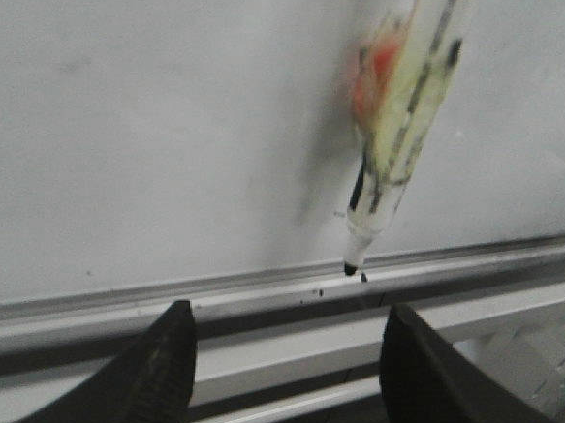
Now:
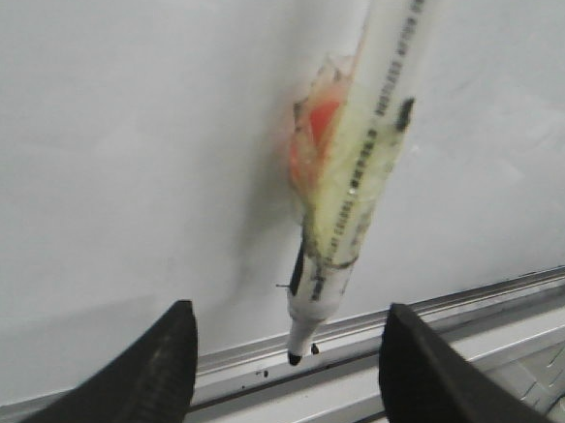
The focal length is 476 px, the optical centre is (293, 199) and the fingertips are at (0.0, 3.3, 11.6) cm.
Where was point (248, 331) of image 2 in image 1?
[308, 252]
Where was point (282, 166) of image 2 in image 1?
[347, 103]
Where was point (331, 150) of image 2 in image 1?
[391, 83]
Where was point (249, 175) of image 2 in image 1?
[318, 111]
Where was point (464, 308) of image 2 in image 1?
[503, 257]
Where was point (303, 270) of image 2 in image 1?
[363, 188]
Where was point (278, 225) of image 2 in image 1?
[339, 158]
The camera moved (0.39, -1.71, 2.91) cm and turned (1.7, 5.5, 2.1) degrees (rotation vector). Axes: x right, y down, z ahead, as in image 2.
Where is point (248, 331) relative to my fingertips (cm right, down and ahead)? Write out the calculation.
Match in image 1: (308, 252)
Lens distortion: small
Without the rotation = (308, 252) rotated by (-1.7, -5.5, -2.1) degrees = (264, 267)
Disparity in y = 267 − 331 = -64 px
Pixels from centre = 267 − 199 = 68 px
Depth = (focal length × move down − pixels from centre × move ahead) / disparity = (476 × (-1.71) − 68 × 2.91) / (-64) = (-813.96 − 197.88) / (-64) = -1011.84 / (-64) = 15.8 cm
Right of the camera = (x − centre x) × depth / focal length = (248 − 293) × 15.8 / 476 = -1.5 cm
Down from the camera = (y − centre y) × depth / focal length = (331 − 199) × 15.8 / 476 = 4.4 cm
Offset = (right, down, depth) − fingertips = (-1.5, 4.4, 15.8) − (0.0, 3.3, 11.6) = (-1.5, 1.1, 4.2) cm
Between the fingers? no
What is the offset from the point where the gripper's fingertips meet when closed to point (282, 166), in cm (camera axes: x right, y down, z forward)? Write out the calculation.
Match in image 1: (347, 103)
Lens distortion: small
Without the rotation = (347, 103) rotated by (-1.7, -5.5, -2.1) degrees = (298, 117)
Disparity in y = 117 − 166 = -49 px
Pixels from centre = 117 − 199 = -82 px
Depth = (focal length × move down − pixels from centre × move ahead) / disparity = (476 × (-1.71) − (-82) × 2.91) / (-49) = (-813.96 − (-238.62)) / (-49) = -575.34 / (-49) = 11.7 cm
Right of the camera = (x − centre x) × depth / focal length = (282 − 293) × 11.7 / 476 = -0.3 cm
Down from the camera = (y − centre y) × depth / focal length = (166 − 199) × 11.7 / 476 = -0.8 cm
Offset = (right, down, depth) − fingertips = (-0.3, -0.8, 11.7) − (0.0, 3.3, 11.6) = (-0.3, -4.1, 0.1) cm
Between the fingers? no
